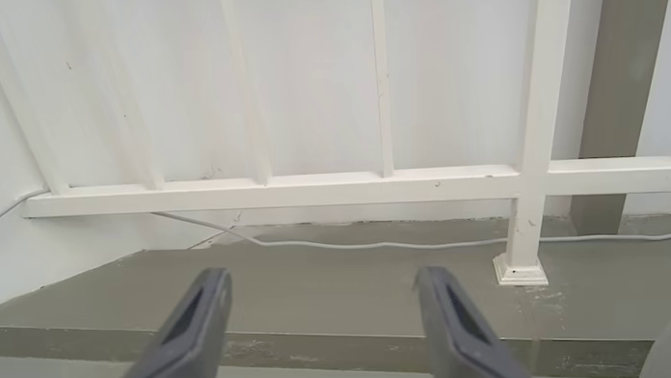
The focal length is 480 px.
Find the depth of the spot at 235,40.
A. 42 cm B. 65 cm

B. 65 cm

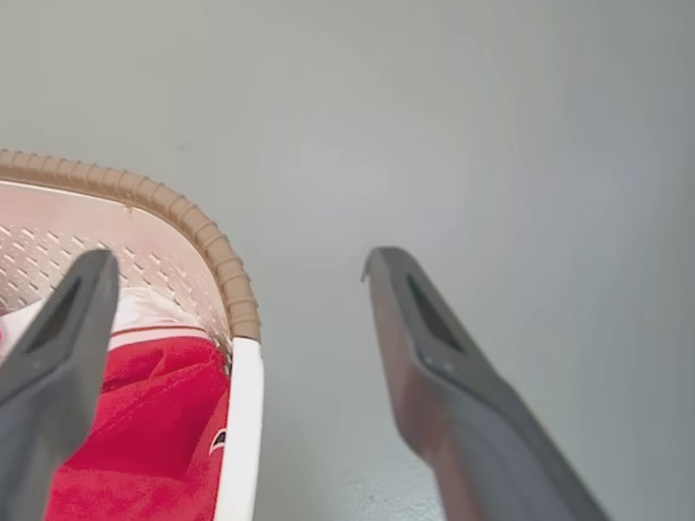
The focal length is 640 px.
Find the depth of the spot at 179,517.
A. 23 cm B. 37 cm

A. 23 cm

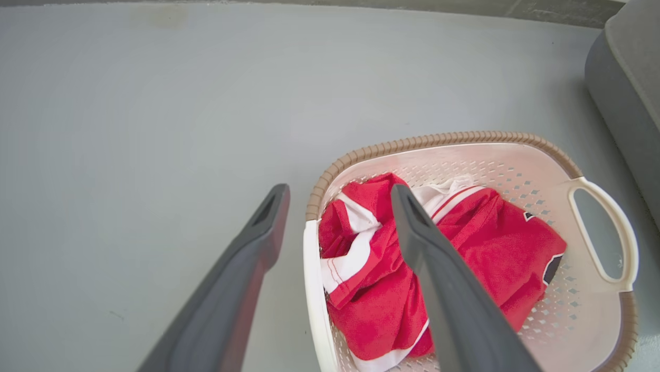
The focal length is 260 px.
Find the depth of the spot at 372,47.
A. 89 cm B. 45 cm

B. 45 cm

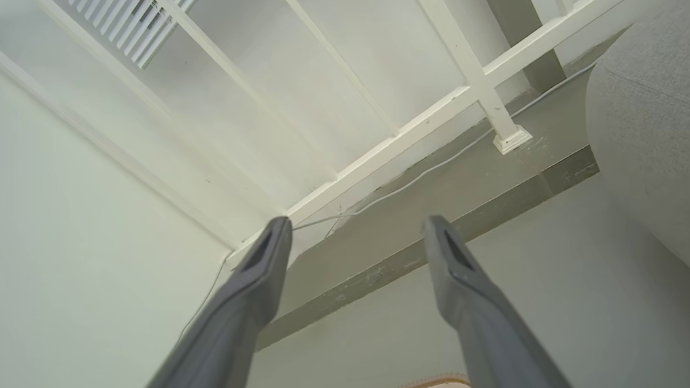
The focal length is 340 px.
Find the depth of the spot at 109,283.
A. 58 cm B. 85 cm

B. 85 cm

